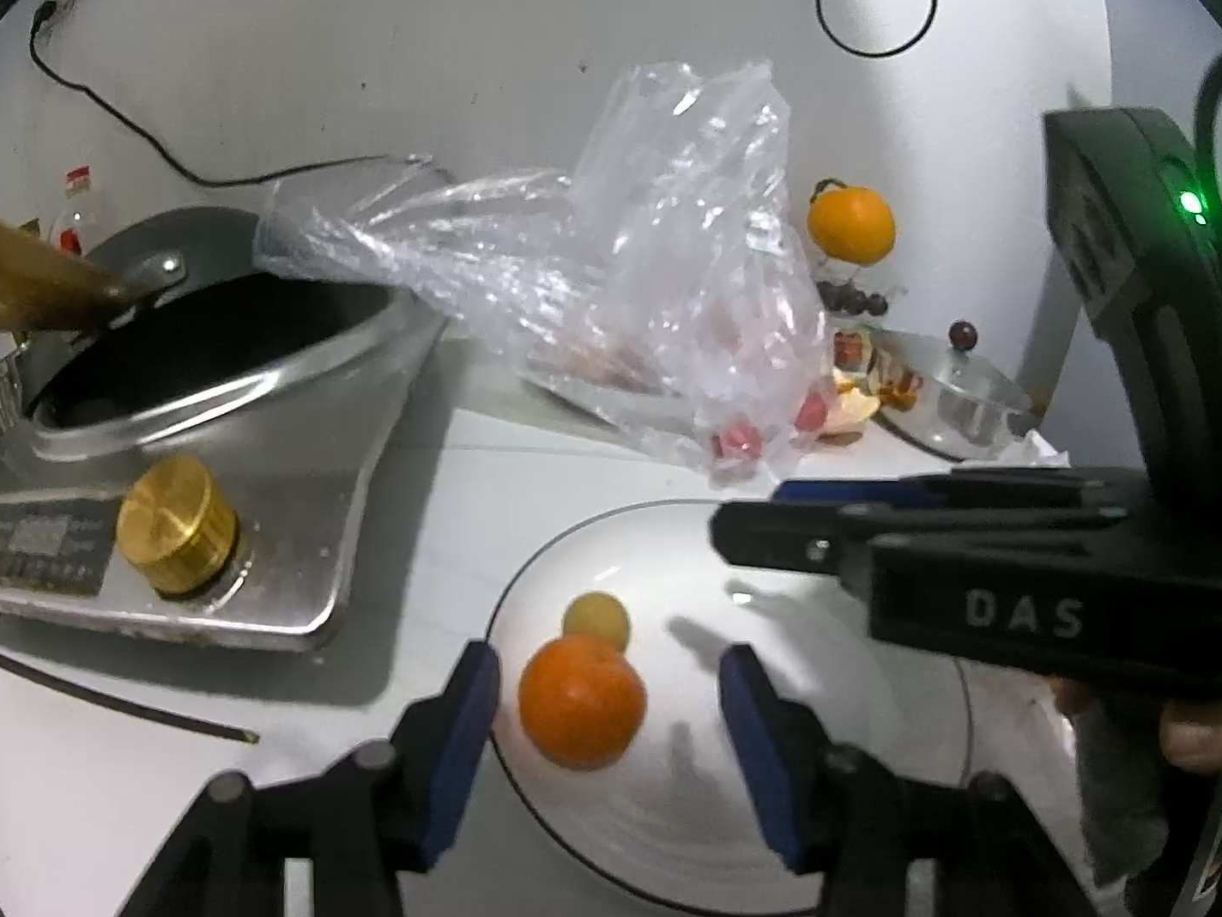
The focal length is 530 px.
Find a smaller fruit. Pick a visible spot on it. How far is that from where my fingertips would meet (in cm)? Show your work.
Where the fingertips would meet: at (604, 660), depth ≈ 13.1 cm
Smaller fruit: at (597, 621), depth ≈ 18.3 cm
Forward = object depth - fingertip depth = 18.3 - 13.1 = 5.2 cm
Right of the fingertips ≈ -0.2 cm
Down from the fingertips ≈ 0.0 cm
Distance = √(forward² + right² + down²) = √(5.2² + (-0.2)² + 0.0²) = 5.2 cm
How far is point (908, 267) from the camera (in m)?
0.58
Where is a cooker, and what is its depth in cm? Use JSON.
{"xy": [206, 486], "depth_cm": 11.8}
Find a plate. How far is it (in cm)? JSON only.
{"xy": [723, 828], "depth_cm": 14.2}
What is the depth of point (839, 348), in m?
0.46
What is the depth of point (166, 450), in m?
0.16
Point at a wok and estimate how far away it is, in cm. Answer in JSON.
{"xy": [206, 339], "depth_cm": 21.5}
